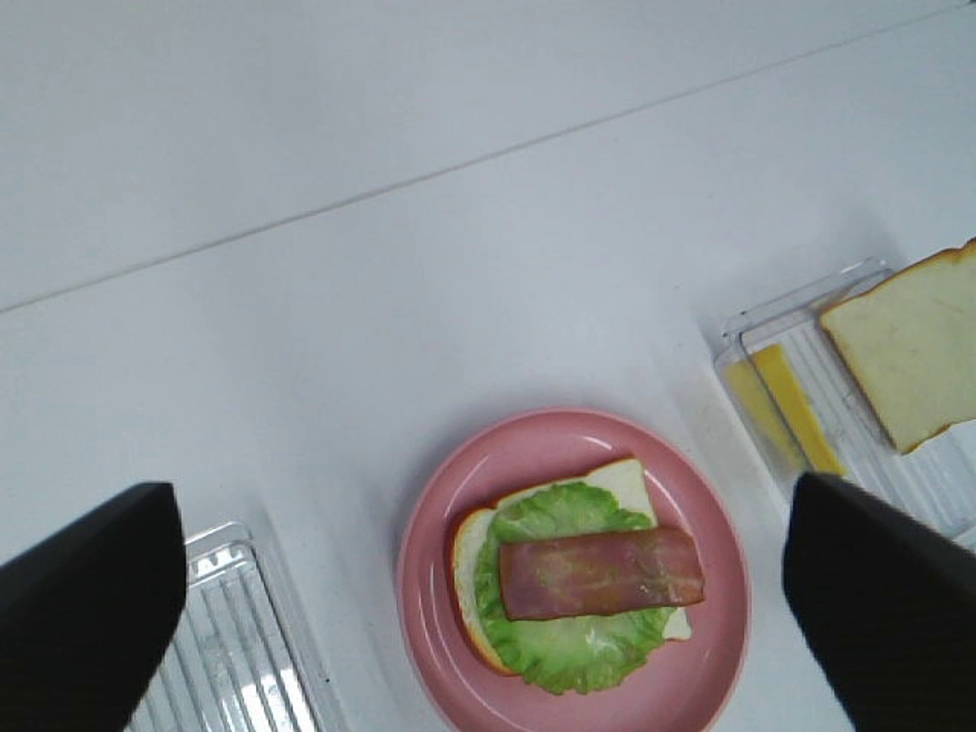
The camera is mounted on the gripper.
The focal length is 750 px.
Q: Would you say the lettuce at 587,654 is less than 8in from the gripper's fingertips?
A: no
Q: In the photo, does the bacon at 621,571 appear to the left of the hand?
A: no
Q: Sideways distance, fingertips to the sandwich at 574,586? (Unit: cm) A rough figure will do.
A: right by 5cm
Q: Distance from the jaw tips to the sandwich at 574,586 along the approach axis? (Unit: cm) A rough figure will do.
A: 25cm
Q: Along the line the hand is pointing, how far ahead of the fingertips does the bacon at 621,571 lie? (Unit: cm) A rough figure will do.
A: 26cm
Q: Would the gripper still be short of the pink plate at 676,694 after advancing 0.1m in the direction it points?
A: yes
